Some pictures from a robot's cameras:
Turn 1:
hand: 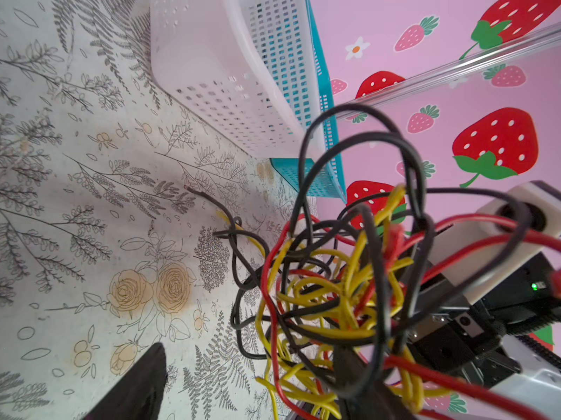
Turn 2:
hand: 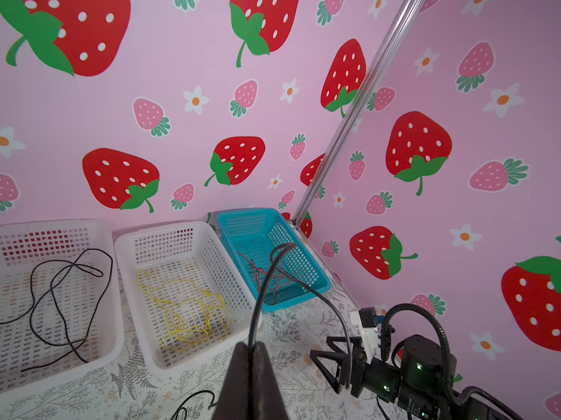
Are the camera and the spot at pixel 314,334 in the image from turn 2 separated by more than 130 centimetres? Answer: no
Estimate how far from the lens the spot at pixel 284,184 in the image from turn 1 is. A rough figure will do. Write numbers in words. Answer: fifty-one centimetres
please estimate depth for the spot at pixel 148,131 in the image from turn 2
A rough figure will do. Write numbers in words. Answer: fifty-four centimetres
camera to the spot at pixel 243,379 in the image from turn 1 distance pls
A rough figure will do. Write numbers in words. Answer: twenty-six centimetres
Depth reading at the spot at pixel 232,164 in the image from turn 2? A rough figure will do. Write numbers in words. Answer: seventy-four centimetres
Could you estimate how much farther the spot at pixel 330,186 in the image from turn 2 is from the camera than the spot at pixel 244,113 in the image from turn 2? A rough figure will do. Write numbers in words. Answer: thirty-two centimetres
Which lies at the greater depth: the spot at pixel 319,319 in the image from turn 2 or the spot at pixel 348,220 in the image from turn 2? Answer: the spot at pixel 348,220 in the image from turn 2
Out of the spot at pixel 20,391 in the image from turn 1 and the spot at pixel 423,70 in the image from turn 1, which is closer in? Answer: the spot at pixel 20,391 in the image from turn 1
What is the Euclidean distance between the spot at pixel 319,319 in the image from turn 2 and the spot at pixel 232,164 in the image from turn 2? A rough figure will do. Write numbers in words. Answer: fifty-three centimetres
